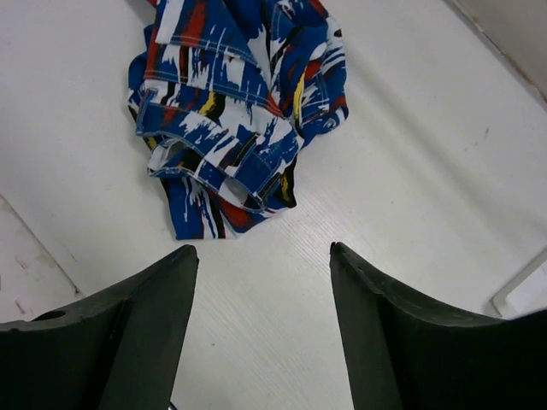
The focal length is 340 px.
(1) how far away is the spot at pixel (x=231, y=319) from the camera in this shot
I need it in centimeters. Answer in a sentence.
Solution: Looking through the camera, the spot at pixel (x=231, y=319) is about 40.3 cm away.
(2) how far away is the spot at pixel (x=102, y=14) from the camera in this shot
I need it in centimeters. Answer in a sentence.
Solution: Looking through the camera, the spot at pixel (x=102, y=14) is about 45.1 cm away.
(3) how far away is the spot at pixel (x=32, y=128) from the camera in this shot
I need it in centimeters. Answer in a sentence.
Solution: Looking through the camera, the spot at pixel (x=32, y=128) is about 40.9 cm away.
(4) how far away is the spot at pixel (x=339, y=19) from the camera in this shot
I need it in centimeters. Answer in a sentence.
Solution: Looking through the camera, the spot at pixel (x=339, y=19) is about 51.4 cm away.
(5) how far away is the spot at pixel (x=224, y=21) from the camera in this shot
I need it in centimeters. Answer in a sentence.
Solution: Looking through the camera, the spot at pixel (x=224, y=21) is about 37.8 cm away.
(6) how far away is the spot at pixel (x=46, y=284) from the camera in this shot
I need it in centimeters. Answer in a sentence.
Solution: Looking through the camera, the spot at pixel (x=46, y=284) is about 37.7 cm away.
